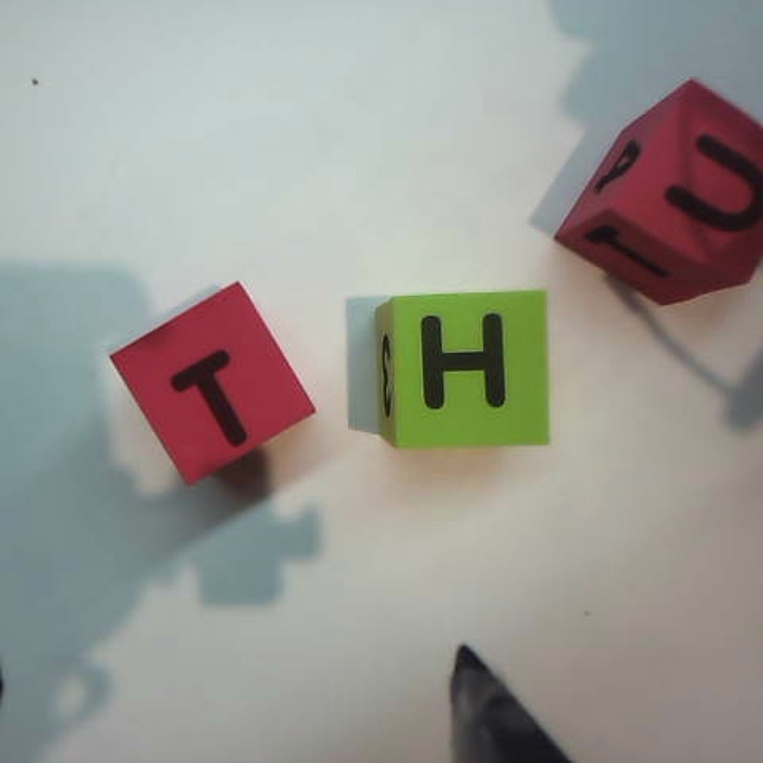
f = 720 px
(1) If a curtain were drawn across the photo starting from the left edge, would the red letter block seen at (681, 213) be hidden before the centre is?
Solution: no
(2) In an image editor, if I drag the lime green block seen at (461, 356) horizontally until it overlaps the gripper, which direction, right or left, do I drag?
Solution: left
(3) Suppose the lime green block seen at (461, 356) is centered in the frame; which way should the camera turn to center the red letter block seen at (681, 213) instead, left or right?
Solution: right
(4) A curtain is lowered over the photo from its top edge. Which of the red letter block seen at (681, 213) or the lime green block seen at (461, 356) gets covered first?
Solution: the red letter block
